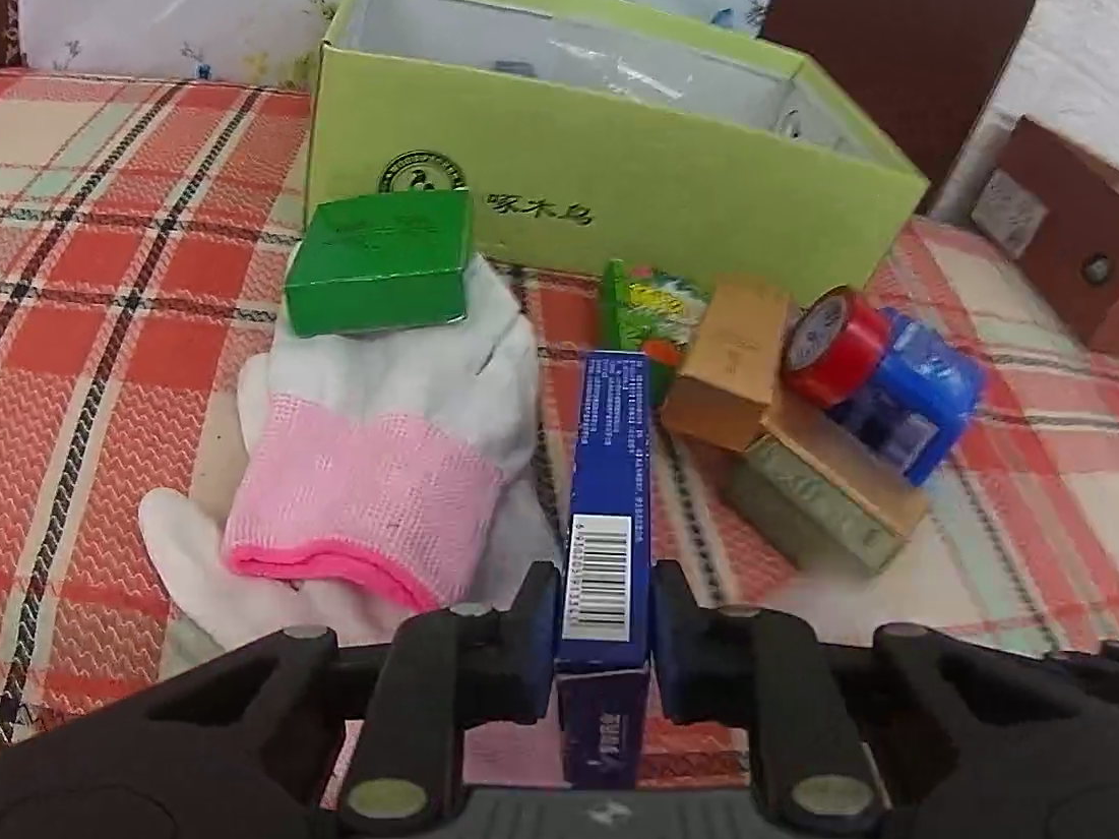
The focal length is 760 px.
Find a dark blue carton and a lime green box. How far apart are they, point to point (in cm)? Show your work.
Dark blue carton: at (605, 585), depth ≈ 12.5 cm
Lime green box: at (599, 126), depth ≈ 28.4 cm
Offset across the image ≈ 13.7 cm
Depth offset = 28.4 − 12.5 = 15.9 cm
Total distance = √(offset across the image² + depth offset²) = √(13.7² + 15.9²) = 21.0 cm
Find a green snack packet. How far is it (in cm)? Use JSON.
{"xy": [649, 309], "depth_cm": 30.3}
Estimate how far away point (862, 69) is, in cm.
48.0
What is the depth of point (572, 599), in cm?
12.2
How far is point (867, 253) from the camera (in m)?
0.360
